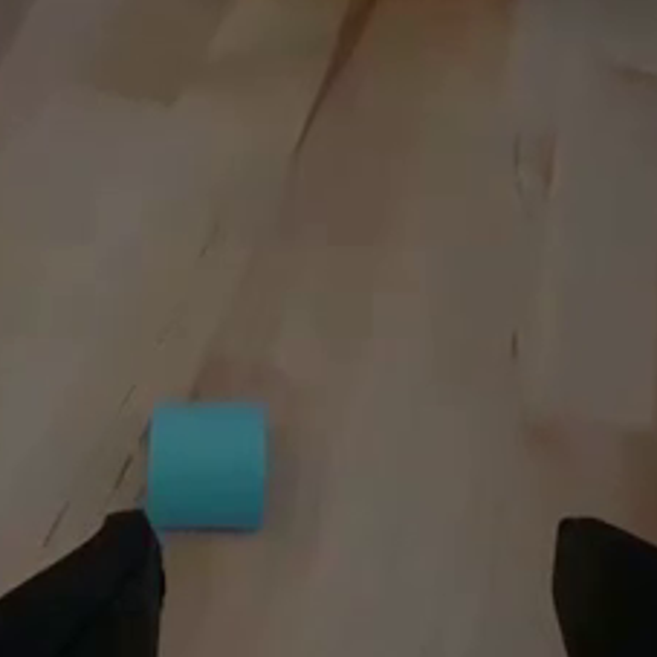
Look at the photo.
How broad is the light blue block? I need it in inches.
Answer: 1.2 inches
